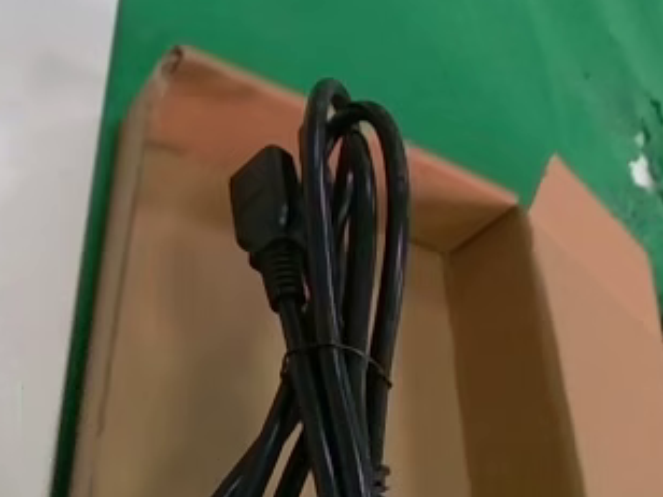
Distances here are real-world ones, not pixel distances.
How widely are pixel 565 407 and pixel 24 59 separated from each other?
25.2 centimetres

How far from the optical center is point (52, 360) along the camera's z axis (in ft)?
0.884

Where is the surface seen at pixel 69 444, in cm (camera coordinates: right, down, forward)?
(-8.1, 6.1, 26.1)

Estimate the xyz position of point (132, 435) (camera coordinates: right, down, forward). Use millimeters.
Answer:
(-65, 61, 276)

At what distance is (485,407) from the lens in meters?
0.371

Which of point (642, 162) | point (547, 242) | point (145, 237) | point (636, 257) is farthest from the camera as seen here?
point (642, 162)

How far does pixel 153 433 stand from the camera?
0.281 m

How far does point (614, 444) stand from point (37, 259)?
0.827 feet

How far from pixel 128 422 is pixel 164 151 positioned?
11.5 cm

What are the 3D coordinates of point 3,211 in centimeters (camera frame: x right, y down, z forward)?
(-11.1, -1.2, 28.1)

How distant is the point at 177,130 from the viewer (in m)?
0.331

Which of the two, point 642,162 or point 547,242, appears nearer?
point 547,242

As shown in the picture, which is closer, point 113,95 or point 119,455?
point 119,455

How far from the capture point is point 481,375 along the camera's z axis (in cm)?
37.9

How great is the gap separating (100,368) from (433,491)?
0.162 metres

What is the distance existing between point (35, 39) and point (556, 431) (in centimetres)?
25.7

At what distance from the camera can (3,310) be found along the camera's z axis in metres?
0.266

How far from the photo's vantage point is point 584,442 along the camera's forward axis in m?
0.341

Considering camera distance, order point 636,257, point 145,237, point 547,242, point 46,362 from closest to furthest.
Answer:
point 46,362 → point 145,237 → point 547,242 → point 636,257

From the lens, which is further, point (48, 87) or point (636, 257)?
point (636, 257)

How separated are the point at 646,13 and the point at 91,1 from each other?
1.803ft

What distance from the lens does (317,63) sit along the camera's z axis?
42.6 cm

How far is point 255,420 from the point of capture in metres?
0.309
